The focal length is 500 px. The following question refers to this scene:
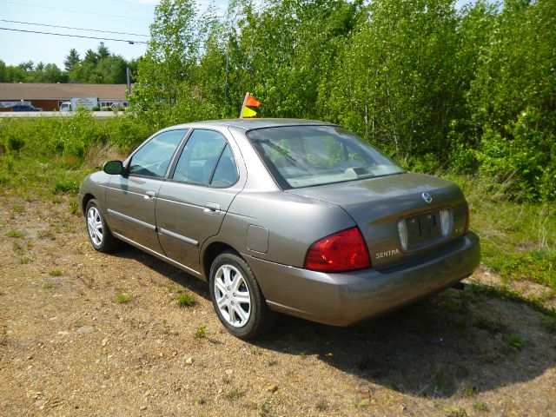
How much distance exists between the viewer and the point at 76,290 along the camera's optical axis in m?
4.99

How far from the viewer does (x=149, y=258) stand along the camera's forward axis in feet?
19.6

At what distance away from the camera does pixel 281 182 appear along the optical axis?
361 centimetres

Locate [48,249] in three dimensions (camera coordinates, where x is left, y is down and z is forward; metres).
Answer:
(2.90, 0.52, 6.32)

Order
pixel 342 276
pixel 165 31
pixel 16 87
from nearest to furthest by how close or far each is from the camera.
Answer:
pixel 342 276, pixel 165 31, pixel 16 87

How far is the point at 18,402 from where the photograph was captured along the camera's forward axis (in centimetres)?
316

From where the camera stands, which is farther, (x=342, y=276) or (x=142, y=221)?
(x=142, y=221)

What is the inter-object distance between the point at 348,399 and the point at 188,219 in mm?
1958

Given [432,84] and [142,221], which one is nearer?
[142,221]

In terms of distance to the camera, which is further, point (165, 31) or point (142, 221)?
point (165, 31)

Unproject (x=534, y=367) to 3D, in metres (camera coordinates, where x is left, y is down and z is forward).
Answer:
(-1.76, 1.09, 3.43)

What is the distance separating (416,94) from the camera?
385 inches

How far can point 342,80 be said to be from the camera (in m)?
10.4

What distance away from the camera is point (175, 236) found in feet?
14.5

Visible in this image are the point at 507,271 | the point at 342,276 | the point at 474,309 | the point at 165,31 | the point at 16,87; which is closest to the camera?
the point at 342,276

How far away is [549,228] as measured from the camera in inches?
255

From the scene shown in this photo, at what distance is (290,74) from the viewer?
11500 mm

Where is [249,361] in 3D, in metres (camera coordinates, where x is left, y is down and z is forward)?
(0.20, 1.10, 3.58)

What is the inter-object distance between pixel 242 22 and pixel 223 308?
38.9 feet

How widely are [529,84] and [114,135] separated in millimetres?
11161

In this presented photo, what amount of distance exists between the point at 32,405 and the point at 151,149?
2.78m

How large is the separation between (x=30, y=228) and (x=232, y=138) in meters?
4.61

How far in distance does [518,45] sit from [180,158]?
21.4ft
